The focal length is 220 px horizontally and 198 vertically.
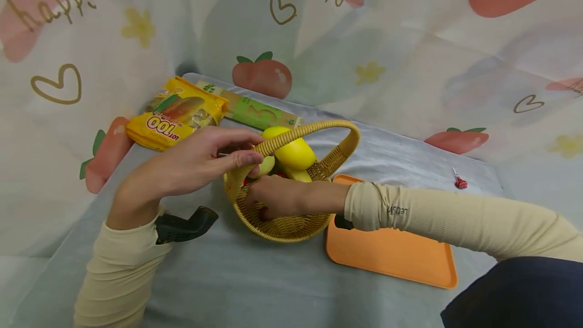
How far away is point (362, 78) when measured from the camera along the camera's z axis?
515 millimetres

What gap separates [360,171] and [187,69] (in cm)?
55.1

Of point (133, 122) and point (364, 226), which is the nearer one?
point (364, 226)

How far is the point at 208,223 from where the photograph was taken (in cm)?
25.6

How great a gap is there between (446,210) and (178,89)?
0.484 metres

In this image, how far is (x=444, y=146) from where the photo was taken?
68.5 cm

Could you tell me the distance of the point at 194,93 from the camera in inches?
17.71

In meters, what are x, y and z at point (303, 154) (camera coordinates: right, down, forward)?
(0.044, -0.022, 0.434)

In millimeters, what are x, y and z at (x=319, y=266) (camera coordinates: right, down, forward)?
(74, 214, 414)

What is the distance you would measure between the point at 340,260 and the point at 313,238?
0.066 metres

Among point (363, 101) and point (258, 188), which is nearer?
point (258, 188)

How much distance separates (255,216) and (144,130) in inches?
11.01

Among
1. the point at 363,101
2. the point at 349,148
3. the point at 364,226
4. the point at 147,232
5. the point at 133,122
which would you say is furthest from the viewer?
the point at 363,101

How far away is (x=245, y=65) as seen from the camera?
0.536m

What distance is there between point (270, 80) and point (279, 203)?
410 millimetres

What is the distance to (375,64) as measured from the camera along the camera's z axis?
48.0cm

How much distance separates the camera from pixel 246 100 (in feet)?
1.785

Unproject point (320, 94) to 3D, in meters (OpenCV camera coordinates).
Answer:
(0.105, -0.206, 0.580)

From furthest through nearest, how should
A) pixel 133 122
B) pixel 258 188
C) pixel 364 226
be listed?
pixel 133 122 → pixel 258 188 → pixel 364 226

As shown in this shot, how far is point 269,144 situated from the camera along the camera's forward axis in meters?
0.243

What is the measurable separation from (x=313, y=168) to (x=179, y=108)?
0.301 m

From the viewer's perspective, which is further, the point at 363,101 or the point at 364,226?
the point at 363,101

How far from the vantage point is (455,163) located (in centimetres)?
67.8
